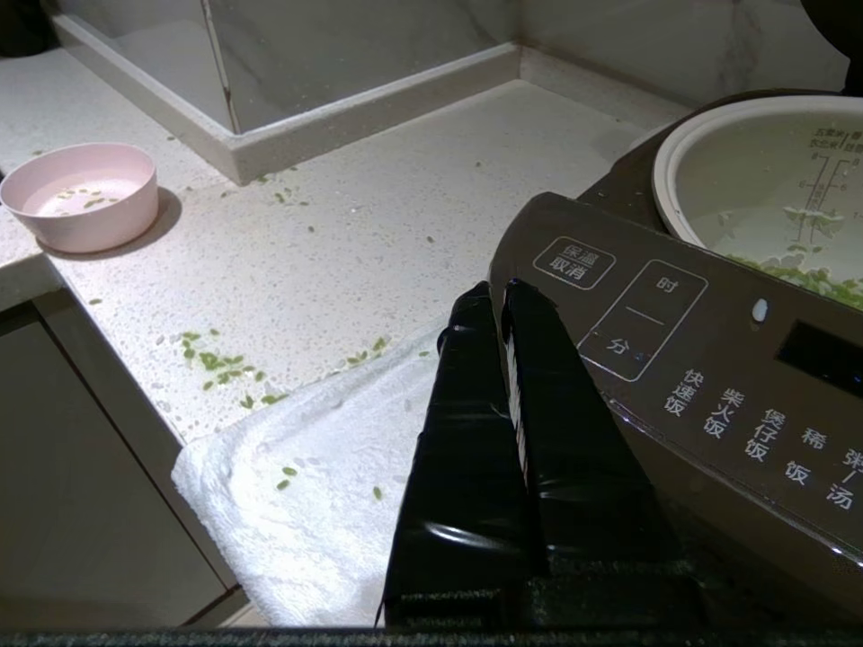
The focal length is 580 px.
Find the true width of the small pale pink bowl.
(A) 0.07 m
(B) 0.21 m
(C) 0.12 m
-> (C) 0.12 m
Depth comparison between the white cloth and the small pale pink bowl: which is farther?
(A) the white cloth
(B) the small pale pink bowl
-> (B) the small pale pink bowl
